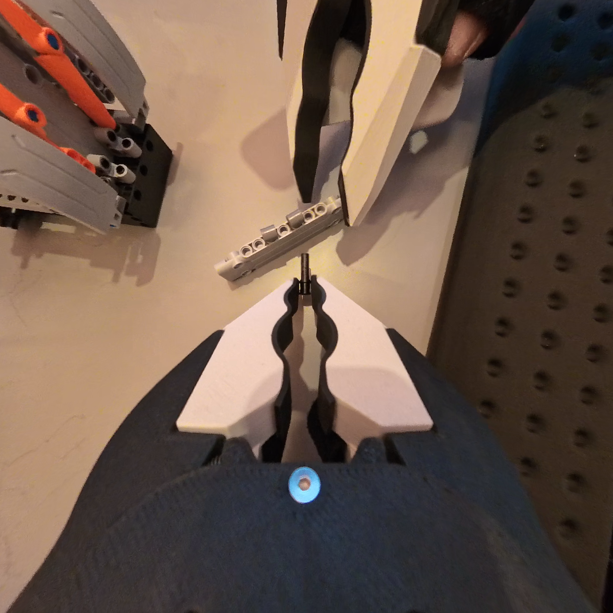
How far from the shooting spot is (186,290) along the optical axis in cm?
16.8

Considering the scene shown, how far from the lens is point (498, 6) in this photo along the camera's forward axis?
0.088 m

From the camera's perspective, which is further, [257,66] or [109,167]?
[257,66]

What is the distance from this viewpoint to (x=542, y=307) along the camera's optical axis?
0.445 feet

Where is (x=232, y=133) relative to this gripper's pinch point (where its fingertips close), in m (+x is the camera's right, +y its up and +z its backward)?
(-0.051, 0.105, -0.028)

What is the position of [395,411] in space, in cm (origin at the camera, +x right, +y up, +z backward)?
(2.3, -2.7, -6.7)

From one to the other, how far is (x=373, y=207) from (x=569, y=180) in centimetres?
10.6

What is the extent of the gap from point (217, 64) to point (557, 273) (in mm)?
258

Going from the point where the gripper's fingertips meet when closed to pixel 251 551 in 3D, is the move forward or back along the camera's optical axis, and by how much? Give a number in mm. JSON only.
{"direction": "back", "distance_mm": 110}

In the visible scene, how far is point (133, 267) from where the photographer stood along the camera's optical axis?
6.74 inches

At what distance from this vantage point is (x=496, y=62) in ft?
0.558

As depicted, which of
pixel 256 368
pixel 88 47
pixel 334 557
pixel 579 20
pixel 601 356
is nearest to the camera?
pixel 334 557

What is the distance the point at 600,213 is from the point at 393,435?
17.9 cm

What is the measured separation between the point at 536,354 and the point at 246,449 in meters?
0.153

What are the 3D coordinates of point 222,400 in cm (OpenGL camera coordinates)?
(-2.3, -2.5, -6.9)

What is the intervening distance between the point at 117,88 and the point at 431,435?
19.6 centimetres

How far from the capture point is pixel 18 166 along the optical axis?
9.6cm

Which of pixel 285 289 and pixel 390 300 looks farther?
pixel 390 300

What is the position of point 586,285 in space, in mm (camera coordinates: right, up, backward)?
(148, 11, -136)

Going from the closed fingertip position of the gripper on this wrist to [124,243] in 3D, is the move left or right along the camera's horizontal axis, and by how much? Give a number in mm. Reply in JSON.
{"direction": "left", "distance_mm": 122}

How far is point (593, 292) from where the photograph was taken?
0.135m

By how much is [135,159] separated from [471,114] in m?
0.217

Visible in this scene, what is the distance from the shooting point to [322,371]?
78mm

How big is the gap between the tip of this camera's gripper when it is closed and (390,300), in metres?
0.054

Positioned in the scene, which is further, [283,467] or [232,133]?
[232,133]

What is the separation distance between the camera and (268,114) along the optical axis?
0.180m

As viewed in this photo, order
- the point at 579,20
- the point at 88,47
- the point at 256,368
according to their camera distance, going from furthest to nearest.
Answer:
the point at 579,20, the point at 88,47, the point at 256,368
